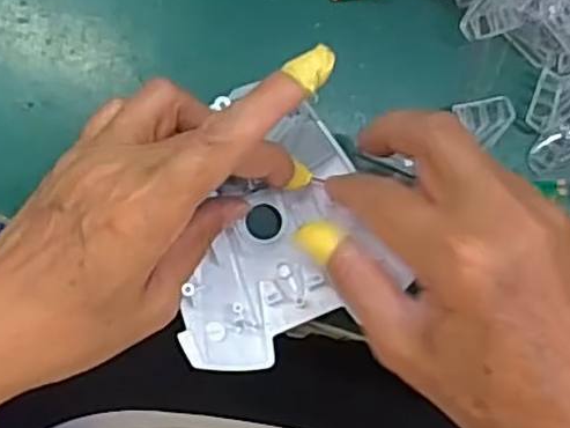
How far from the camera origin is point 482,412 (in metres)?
0.26

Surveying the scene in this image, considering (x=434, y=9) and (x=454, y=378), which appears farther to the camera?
(x=434, y=9)

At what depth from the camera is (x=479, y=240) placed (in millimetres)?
246

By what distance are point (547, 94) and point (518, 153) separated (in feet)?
0.10

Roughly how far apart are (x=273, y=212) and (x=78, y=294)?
0.10 metres

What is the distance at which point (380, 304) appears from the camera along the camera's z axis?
0.916 ft

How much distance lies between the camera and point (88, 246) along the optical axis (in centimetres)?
26.2

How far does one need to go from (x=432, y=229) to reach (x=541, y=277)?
1.49 inches

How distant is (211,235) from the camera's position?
1.028 ft

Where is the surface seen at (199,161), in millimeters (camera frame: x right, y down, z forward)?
(-29, -18, 261)

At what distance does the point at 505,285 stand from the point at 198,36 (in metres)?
0.17

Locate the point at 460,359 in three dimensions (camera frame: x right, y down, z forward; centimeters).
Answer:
(5.8, 4.8, 25.4)

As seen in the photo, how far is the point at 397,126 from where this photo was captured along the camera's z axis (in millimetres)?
285

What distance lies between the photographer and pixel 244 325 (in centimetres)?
32.6

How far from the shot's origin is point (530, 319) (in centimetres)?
24.8

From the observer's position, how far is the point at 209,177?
264mm

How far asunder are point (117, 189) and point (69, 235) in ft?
0.07

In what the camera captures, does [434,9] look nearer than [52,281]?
No

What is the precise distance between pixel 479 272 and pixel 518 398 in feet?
0.15

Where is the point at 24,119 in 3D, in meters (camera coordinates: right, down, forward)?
(-0.110, -0.040, 0.325)
